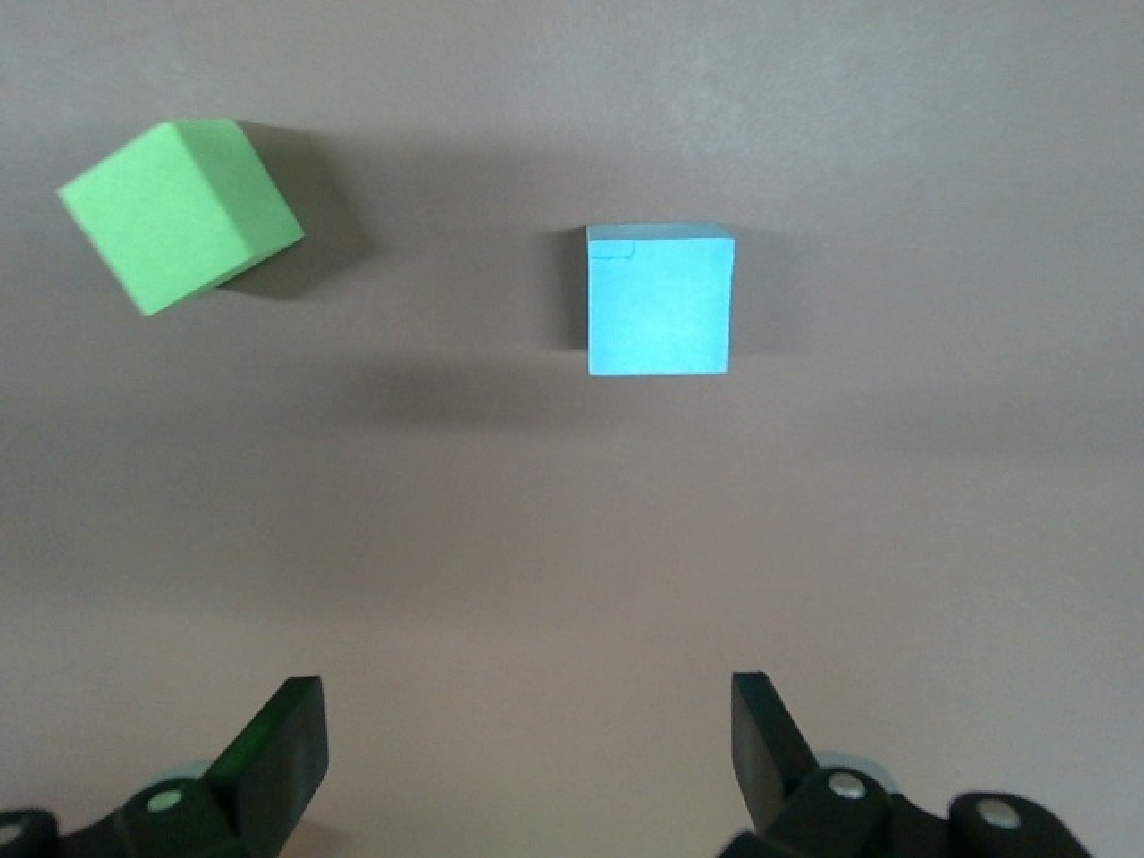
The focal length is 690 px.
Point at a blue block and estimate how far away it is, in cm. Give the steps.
Pixel: (656, 276)
Endpoints: (588, 299), (730, 299)
Size in pixels = 730 - 588 = 142 px
Actual size ≈ 6.1 cm
Depth = focal length · actual size / size in pixels = 690 · 6.1 / 142 = 29.6 cm
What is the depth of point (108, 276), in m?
0.364
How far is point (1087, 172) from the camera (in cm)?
32.1
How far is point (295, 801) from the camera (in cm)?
13.3
